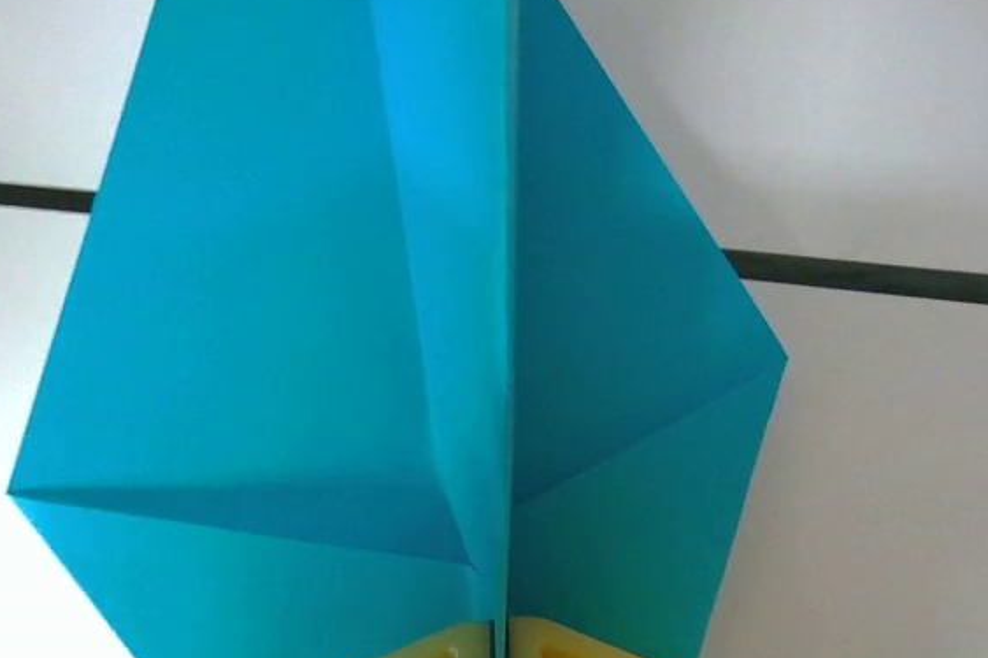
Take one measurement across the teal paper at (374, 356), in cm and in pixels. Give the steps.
Actual span ≈ 9.8 cm
Edge pixels: (76, 270), (752, 467)
Span in the image = √((752 - 76)² + (467 - 270)²) = 704 px
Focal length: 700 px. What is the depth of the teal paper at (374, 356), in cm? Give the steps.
Depth = focal length · actual span / span in the image = 700 · 9.8 / 704 = 9.7 cm
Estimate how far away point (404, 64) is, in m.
0.092
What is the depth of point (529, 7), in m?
0.091
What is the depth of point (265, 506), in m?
0.095
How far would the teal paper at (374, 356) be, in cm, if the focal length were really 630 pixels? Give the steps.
Depth = focal length · actual span / span in the image = 630 · 9.8 / 704 = 8.8 cm
